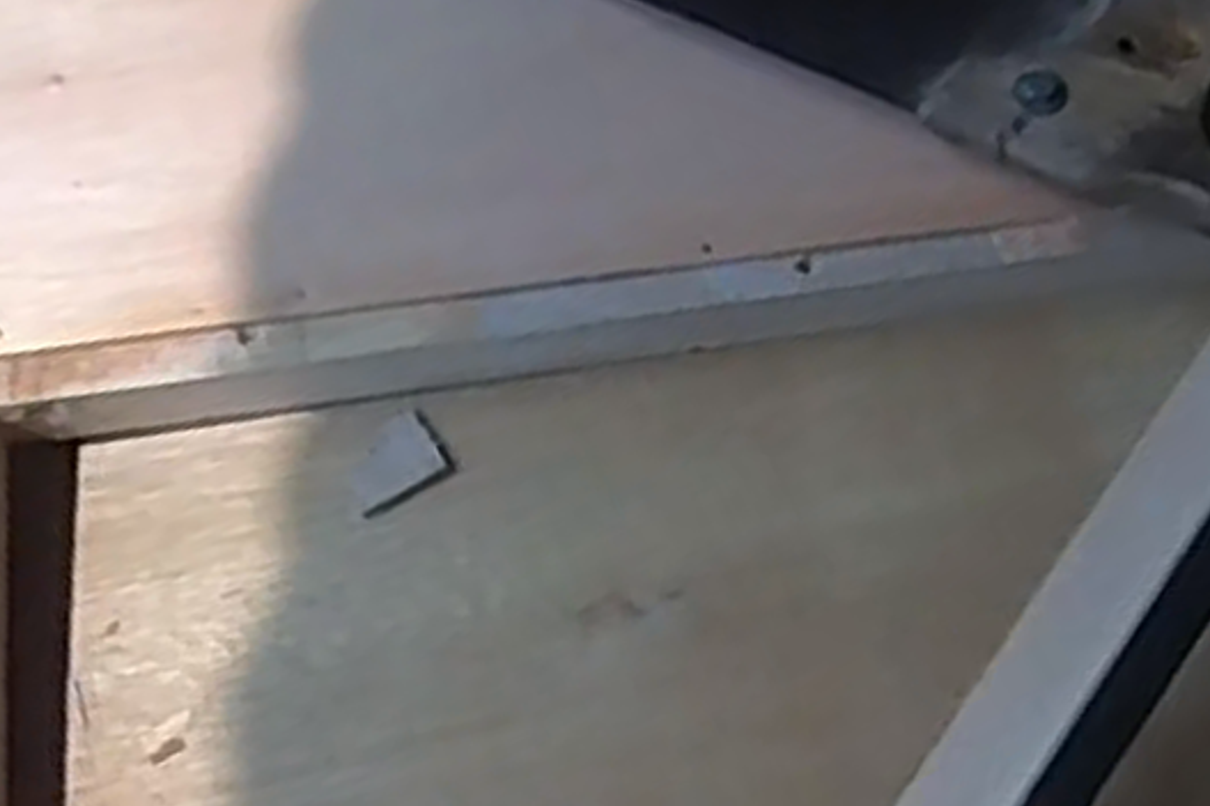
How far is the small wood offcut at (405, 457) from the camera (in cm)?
52.8
